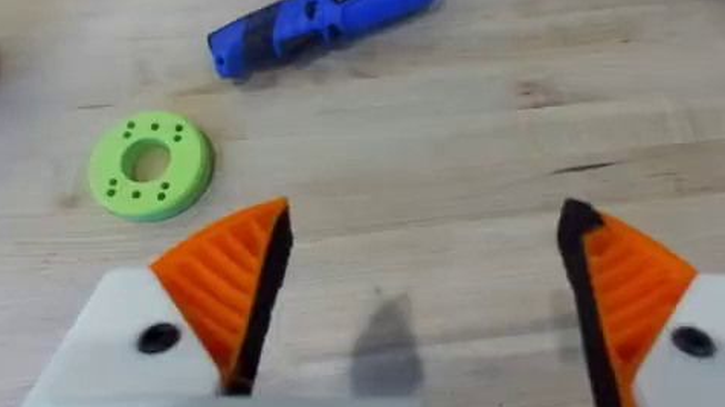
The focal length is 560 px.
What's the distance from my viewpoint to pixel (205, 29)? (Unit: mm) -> 505 millimeters, roughly.
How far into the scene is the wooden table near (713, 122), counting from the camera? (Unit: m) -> Its depth is about 0.436 meters.
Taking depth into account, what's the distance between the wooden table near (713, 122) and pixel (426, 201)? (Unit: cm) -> I get 24.9 centimeters.
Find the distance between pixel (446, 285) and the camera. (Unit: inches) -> About 16.1 inches.
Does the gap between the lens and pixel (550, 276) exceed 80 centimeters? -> no
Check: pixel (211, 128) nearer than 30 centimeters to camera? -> no
